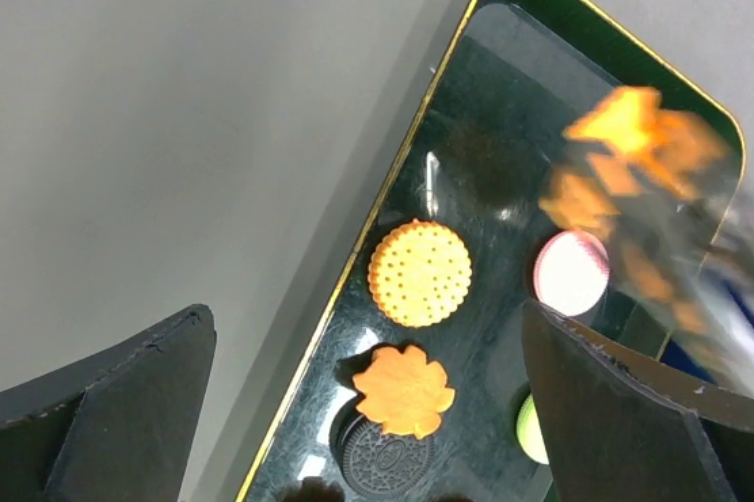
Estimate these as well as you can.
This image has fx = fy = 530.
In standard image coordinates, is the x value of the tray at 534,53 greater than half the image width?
yes
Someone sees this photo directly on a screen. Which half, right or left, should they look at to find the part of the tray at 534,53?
right
